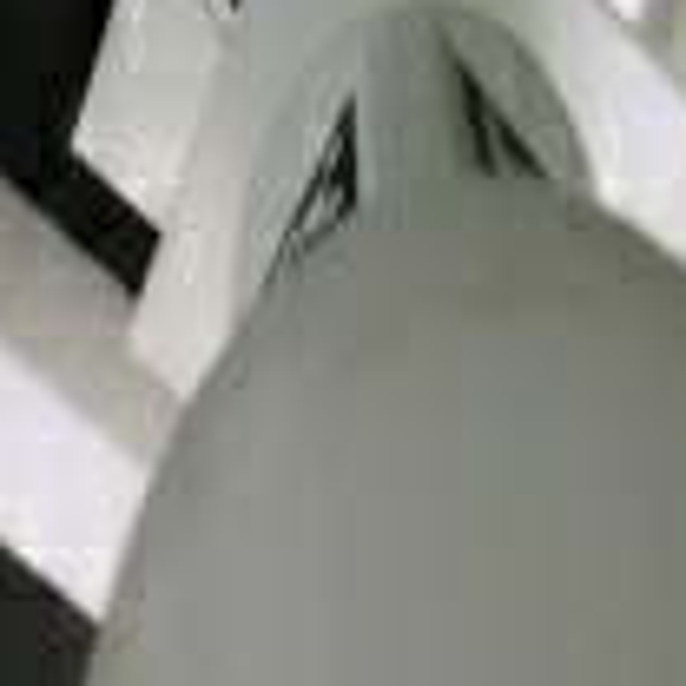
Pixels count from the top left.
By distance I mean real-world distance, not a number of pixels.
Kindly provide the distance between the point at (682,577) and the point at (438,240). Answer in a sentence.
The distance from the point at (682,577) to the point at (438,240) is 0.9 inches.
camera to the point at (3,128) distance pls
Answer in a sentence.
The point at (3,128) appears at a camera distance of 7.8 inches.
When you look at this picture and think about how far things are from the camera, which would you say is nearer, the point at (590,3) or the point at (616,372)? Answer in a sentence.
Between the point at (616,372) and the point at (590,3), the nearer to the camera turns out to be the point at (616,372).
Based on this photo, what's the distance between the point at (293,339) and the point at (616,372)? Answer in a sentence.
The distance from the point at (293,339) to the point at (616,372) is 0.9 inches.
Please determine how far apart the point at (3,128) and the point at (458,42) are. Answer in a sentence.
The estimated distance from the point at (458,42) to the point at (3,128) is 4.3 inches.
